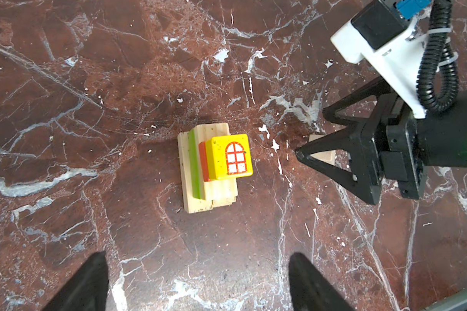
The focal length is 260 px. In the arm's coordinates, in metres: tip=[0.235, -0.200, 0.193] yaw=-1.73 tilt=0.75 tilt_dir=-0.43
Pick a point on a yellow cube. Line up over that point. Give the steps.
Yellow cube: at (227, 148)
Going straight down, the gripper lands at: (154, 221)
Gap right in the picture ≈ 0.041 m
Gap up in the picture ≈ 0.054 m
Picture right, in the arm's axes = (cos(yaw), sin(yaw)) = (cos(-1.73), sin(-1.73)) = (-0.159, -0.987)
Picture up, in the arm's axes = (-sin(yaw), cos(yaw)) = (0.987, -0.159)
Move = gap right × picture right + gap up × picture up = 0.041 × (-0.159, -0.987) + 0.054 × (0.987, -0.159) = (0.047, -0.049) m
New position = tip + move = (0.235, -0.200) + (0.047, -0.049) = (0.282, -0.249) m
Distance to move = √(0.047² + (-0.049)²) = 0.068 m
Lined up already (within 0.02 m)? 0.068 ≥ 0.02, so no
